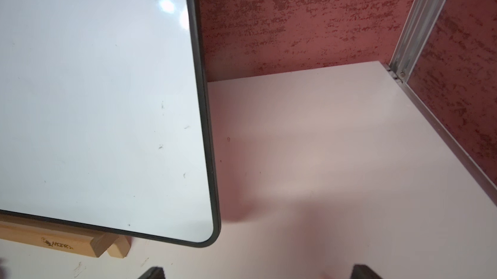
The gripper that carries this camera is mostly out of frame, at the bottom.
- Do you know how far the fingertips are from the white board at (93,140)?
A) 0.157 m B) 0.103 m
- A)
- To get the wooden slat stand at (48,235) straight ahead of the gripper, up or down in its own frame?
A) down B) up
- A)
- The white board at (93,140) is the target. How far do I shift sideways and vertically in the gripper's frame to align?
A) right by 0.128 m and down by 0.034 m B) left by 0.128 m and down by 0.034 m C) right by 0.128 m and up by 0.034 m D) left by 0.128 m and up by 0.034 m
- D)
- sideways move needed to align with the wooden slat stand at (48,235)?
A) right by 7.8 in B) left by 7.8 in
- B)
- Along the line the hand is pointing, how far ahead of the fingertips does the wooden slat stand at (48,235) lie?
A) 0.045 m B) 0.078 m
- B)
